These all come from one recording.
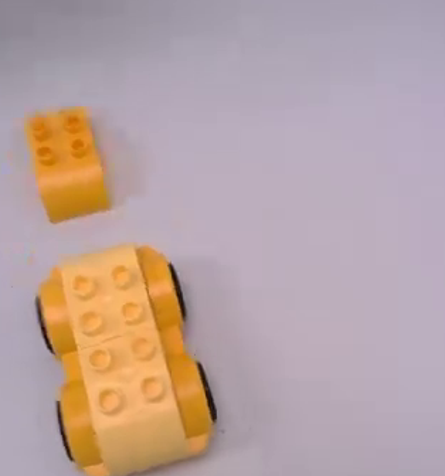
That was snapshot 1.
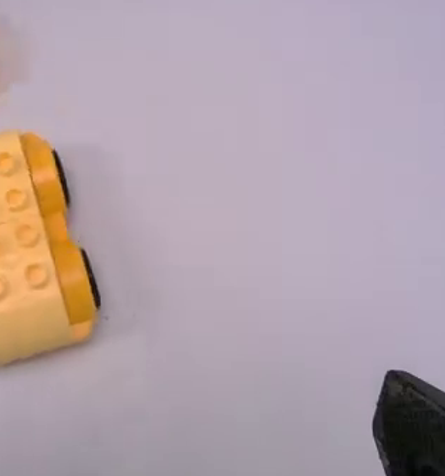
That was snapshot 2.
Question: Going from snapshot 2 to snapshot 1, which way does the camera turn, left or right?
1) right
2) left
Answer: 2

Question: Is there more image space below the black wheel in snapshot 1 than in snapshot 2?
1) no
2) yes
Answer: 1

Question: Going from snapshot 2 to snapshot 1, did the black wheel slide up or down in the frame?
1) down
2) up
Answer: 1

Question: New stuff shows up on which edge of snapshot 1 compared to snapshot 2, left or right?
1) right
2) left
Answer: 2

